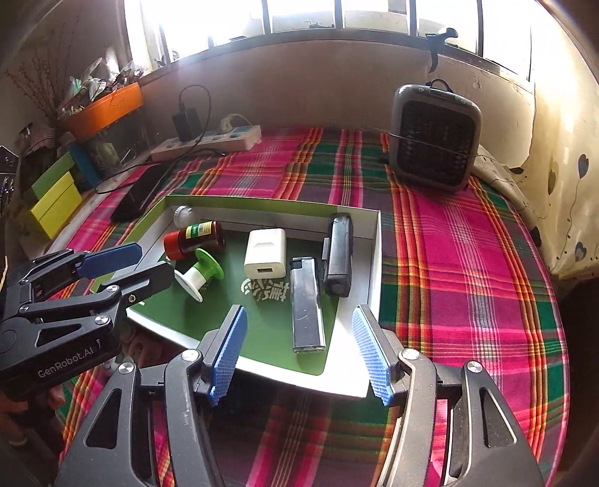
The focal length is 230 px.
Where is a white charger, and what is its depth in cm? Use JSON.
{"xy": [267, 245], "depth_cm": 18.8}
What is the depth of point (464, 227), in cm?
21.6
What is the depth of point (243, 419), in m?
0.119
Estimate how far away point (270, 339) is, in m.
0.156
